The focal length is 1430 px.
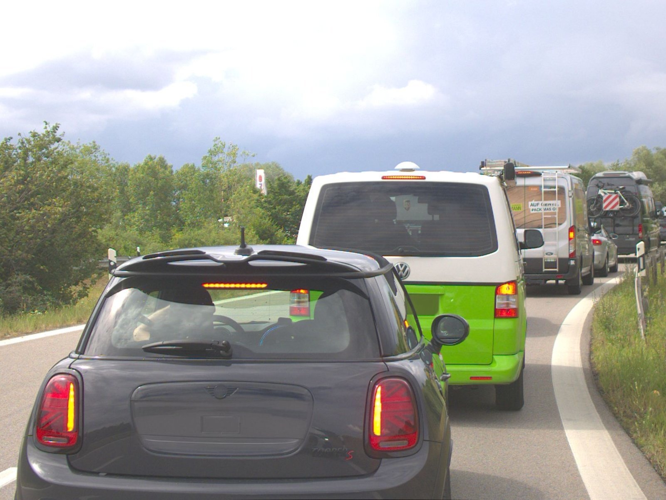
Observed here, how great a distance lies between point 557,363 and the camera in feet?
51.2

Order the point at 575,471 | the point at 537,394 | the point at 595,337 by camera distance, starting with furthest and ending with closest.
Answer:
the point at 595,337 > the point at 537,394 > the point at 575,471

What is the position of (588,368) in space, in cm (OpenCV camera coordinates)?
(269, 124, 1502)

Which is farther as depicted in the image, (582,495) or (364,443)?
(582,495)

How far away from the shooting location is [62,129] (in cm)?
3407

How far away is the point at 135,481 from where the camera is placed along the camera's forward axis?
208 inches

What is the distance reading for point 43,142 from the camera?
34741 millimetres

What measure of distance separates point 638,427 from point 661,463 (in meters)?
1.66

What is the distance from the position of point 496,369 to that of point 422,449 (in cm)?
554

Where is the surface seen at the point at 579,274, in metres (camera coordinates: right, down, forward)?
(4.79, 0.47, 27.67)

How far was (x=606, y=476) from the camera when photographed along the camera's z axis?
28.6 feet

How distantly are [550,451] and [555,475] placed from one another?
0.98m

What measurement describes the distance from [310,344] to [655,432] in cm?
587

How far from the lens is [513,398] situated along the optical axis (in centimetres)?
1117

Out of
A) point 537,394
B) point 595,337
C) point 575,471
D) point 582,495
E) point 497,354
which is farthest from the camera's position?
point 595,337

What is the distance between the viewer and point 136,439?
5.29m

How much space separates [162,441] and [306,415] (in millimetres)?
544

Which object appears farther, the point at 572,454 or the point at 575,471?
the point at 572,454

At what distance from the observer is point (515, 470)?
8.89m

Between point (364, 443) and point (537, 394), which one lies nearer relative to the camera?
point (364, 443)

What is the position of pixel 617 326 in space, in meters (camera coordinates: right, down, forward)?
(3.72, 1.00, 18.60)

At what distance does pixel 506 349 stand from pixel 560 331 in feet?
30.0

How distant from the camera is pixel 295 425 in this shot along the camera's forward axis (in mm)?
5323
